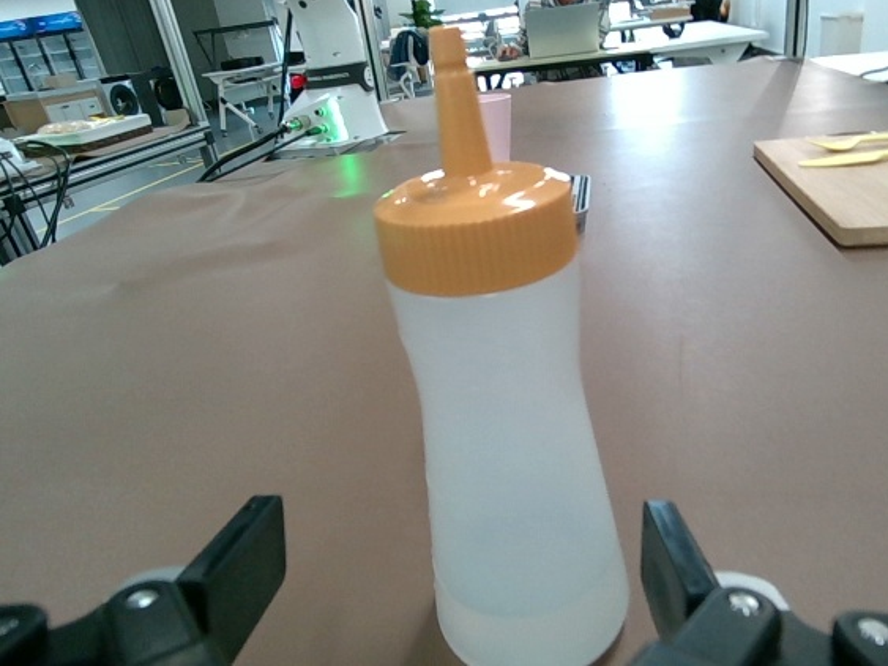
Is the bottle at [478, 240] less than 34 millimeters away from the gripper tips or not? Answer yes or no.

no

